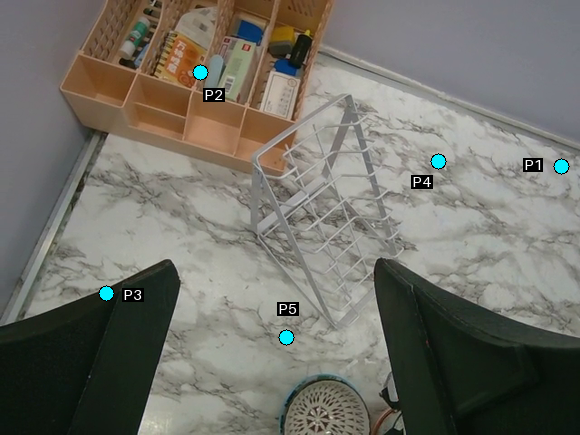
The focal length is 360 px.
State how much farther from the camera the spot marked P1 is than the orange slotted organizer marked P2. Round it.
0.23 metres.
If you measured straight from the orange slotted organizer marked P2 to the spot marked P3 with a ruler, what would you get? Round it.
0.51 metres.
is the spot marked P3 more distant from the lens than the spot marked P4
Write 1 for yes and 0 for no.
0
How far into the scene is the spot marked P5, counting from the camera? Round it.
0.53 metres.
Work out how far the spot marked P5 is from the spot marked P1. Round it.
0.70 metres.
